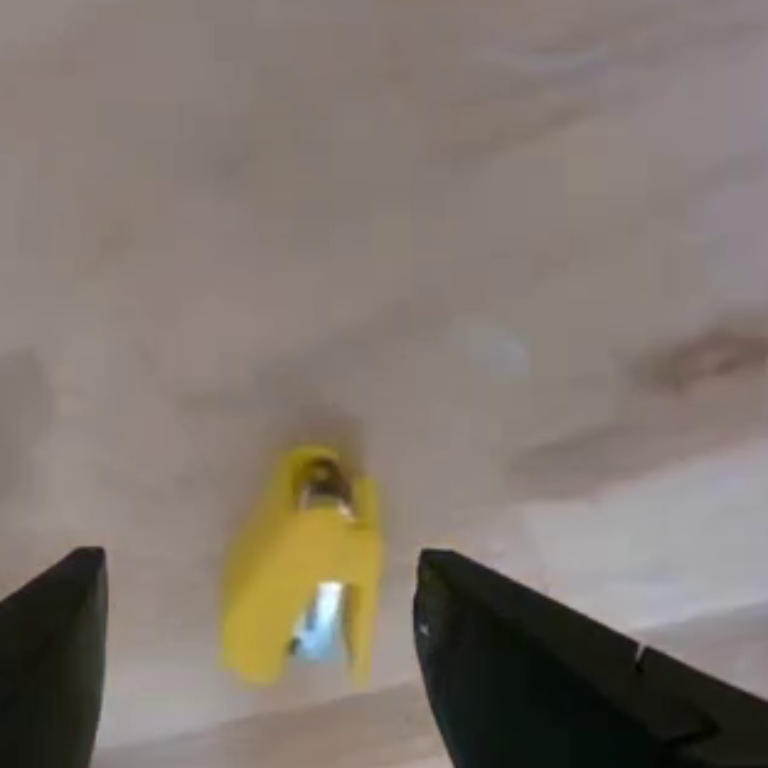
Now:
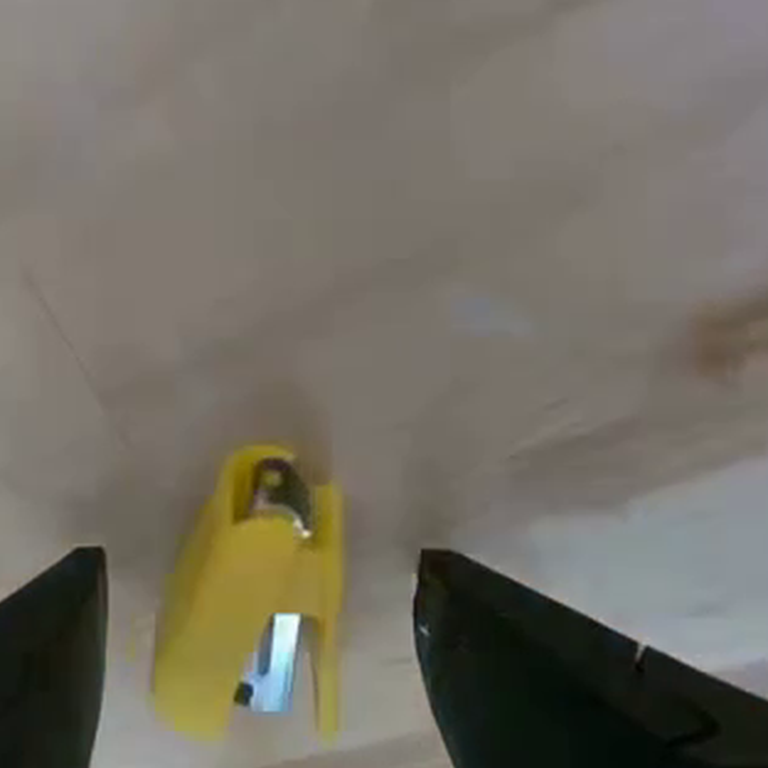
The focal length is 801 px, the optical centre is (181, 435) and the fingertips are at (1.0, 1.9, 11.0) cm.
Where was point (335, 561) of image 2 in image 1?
[374, 539]
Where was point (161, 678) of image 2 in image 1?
[226, 633]
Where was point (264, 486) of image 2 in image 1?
[312, 480]
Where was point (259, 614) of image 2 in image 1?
[308, 582]
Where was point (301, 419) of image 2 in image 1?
[341, 426]
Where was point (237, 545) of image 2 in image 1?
[290, 527]
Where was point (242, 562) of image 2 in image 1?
[293, 541]
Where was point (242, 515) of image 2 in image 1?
[295, 503]
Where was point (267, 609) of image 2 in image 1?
[314, 578]
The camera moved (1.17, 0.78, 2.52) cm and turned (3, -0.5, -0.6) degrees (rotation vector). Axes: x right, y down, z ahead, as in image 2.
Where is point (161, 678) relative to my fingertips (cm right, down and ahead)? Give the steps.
In image 1: (226, 633)
Lens distortion: small
Without the rotation = (226, 633) rotated by (-3, 0.5, 0.6) degrees = (231, 679)
Disparity in x = 231 - 161 = 70 px
Pixels from centre = 231 - 181 = 50 px
Depth = (focal length * move right - pixels from centre * move ahead) / disparity = (801 * 1.17 - 50 * 2.52) / 70 = (937.17 - 126) / 70 = 811.17 / 70 = 11.6 cm
Right of the camera = (x - centre x) * depth / focal length = (161 - 181) * 11.6 / 801 = -0.3 cm
Down from the camera = (y - centre y) * depth / focal length = (678 - 435) * 11.6 / 801 = 3.5 cm
From the fingertips = (right, down, depth) - fingertips = (-0.3, 3.5, 11.6) - (1.0, 1.9, 11.0) = (-1.3, 1.6, 0.6) cm
Would closing now pinch that exact spot? maybe
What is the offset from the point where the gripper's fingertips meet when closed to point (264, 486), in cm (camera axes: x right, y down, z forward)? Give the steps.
In image 1: (312, 480)
Lens distortion: small
Without the rotation = (312, 480) rotated by (-3, 0.5, 0.6) degrees = (319, 524)
Disparity in x = 319 - 264 = 55 px
Pixels from centre = 319 - 181 = 138 px
Depth = (focal length * move right - pixels from centre * move ahead) / disparity = (801 * 1.17 - 138 * 2.52) / 55 = (937.17 - 347.76) / 55 = 589.41 / 55 = 10.7 cm
Right of the camera = (x - centre x) * depth / focal length = (264 - 181) * 10.7 / 801 = 1.1 cm
Down from the camera = (y - centre y) * depth / focal length = (486 - 435) * 10.7 / 801 = 0.7 cm
From the fingertips = (right, down, depth) - fingertips = (1.1, 0.7, 10.7) - (1.0, 1.9, 11.0) = (0.1, -1.2, -0.3) cm
Would closing now pinch that exact spot? maybe
